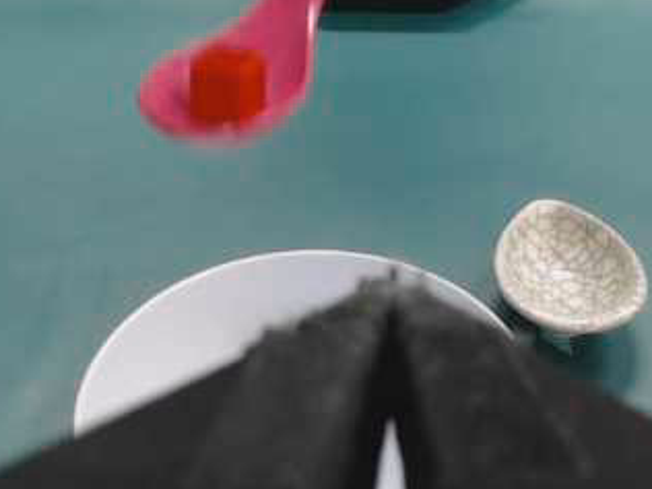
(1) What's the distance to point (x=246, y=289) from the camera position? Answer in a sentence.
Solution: The depth is 51.1 cm.
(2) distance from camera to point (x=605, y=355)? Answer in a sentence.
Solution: I'd say 53.5 cm.
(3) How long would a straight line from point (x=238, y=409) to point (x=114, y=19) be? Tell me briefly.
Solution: Estimated: 67.9 cm.
